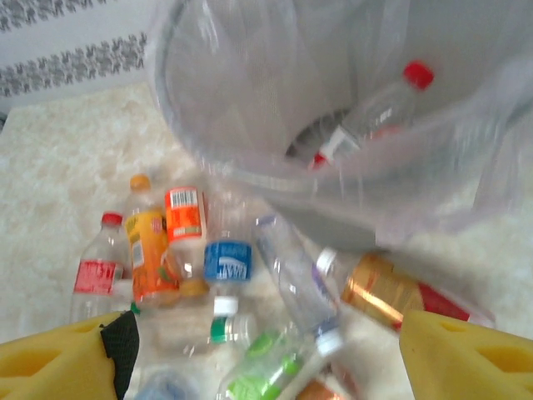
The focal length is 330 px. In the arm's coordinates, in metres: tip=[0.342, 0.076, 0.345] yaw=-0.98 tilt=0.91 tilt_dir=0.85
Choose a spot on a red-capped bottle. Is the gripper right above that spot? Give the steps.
Red-capped bottle: at (375, 113)
Where the gripper would land: (355, 341)
Error right in the picture ≈ 0.056 m
Error up in the picture ≈ 0.242 m
Picture right, in the arm's axes = (cos(yaw), sin(yaw)) = (cos(-0.98), sin(-0.98)) = (0.557, -0.830)
Picture up, in the arm's axes = (-sin(yaw), cos(yaw)) = (0.830, 0.557)
Move = error right × picture right + error up × picture up = 0.056 × (0.557, -0.830) + 0.242 × (0.830, 0.557) = (0.232, 0.088) m
Target = tip + move = (0.342, 0.076) + (0.232, 0.088) = (0.574, 0.164) m
Distance to move = √(0.232² + 0.088²) = 0.248 m
Lined up (within 0.02 m)? 0.248 ≥ 0.02, so no
